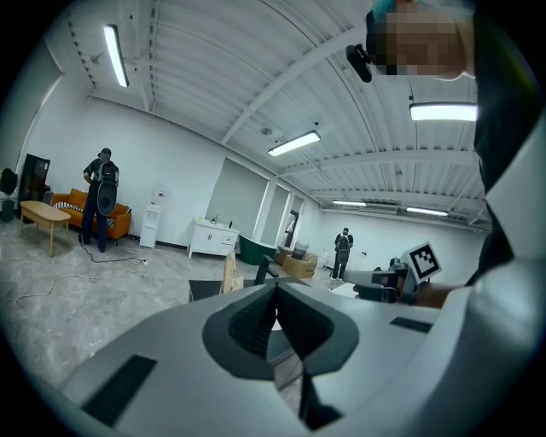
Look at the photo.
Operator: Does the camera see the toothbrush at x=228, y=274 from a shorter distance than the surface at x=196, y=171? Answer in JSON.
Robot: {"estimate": true}
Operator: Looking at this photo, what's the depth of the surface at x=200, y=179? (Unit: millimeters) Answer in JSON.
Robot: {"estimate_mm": 2697}
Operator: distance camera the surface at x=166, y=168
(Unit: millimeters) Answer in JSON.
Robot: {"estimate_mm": 2186}
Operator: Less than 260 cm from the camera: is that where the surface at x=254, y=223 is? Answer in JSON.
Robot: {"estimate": false}
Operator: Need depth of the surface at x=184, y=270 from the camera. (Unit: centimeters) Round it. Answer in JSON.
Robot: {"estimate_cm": 177}
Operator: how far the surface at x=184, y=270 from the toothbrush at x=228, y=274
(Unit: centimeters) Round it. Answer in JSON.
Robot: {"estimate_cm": 194}
